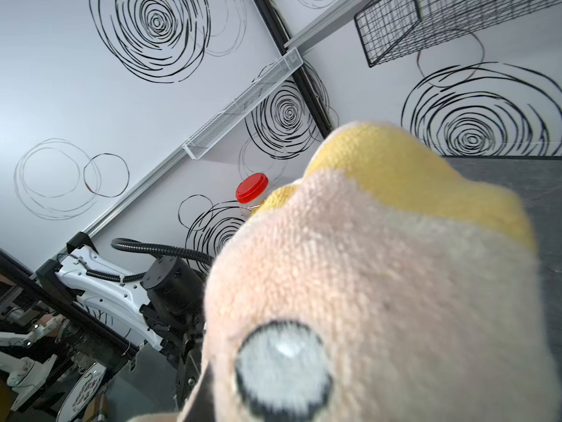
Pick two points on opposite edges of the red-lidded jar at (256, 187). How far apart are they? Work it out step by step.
Real size: about 10.7 cm
Edges: (239, 204), (267, 177)
Size in pixels = sqrt((267 - 239)^2 + (204 - 177)^2) = 39 px
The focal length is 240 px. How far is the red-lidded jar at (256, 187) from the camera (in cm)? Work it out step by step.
Depth = focal length * real size / size in pixels = 240 * 10.7 / 39 = 65.8 cm
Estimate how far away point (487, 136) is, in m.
0.53
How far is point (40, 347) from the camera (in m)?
1.09
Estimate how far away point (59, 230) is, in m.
0.67
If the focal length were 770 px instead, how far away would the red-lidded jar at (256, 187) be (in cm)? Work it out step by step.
Depth = focal length * real size / size in pixels = 770 * 10.7 / 39 = 211.3 cm
